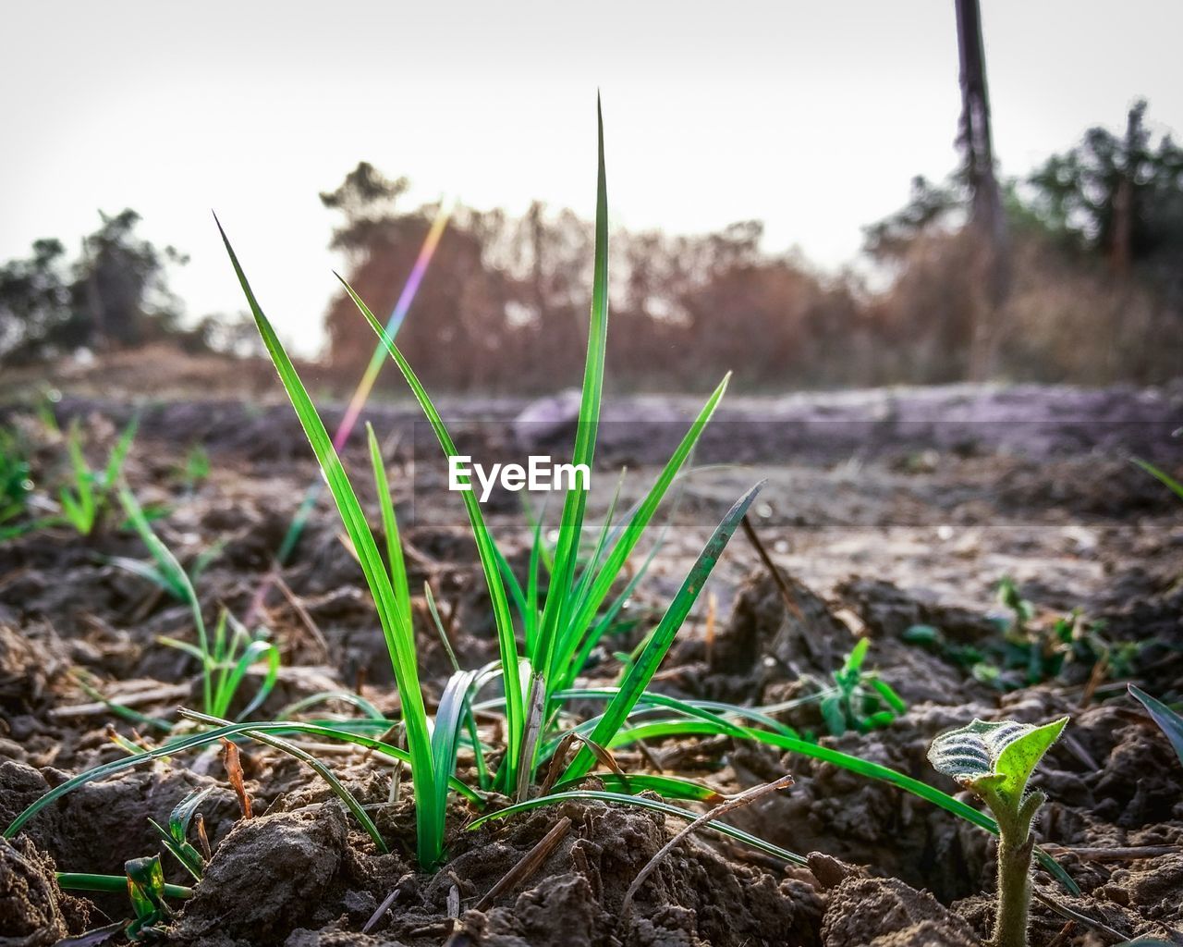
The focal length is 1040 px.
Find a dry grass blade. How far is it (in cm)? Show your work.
Location: (697, 824)
Edges: (620, 905), (786, 773)
Span in pixels = sqrt((786 - 620)^2 + (905 - 773)^2) = 212 px
Physical span: about 4.7 cm
Depth = focal length * physical span / span in pixels = 1040 * 4.7 / 212 = 23.1 cm
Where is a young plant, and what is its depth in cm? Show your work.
Location: (548, 620)
Edges: (518, 797), (601, 122)
Span in pixels = sqrt((601 - 518)^2 + (797 - 122)^2) = 680 px
Physical span: about 16.3 cm
Depth = focal length * physical span / span in pixels = 1040 * 16.3 / 680 = 24.9 cm
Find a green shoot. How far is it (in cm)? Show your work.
Location: (375, 580)
Edges: (219, 225), (442, 854)
Span in pixels = sqrt((442 - 219)^2 + (854 - 225)^2) = 667 px
Physical span: about 15.1 cm
Depth = focal length * physical span / span in pixels = 1040 * 15.1 / 667 = 23.5 cm
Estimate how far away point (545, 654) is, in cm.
25.4
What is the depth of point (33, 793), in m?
0.259
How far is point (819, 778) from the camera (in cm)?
31.2
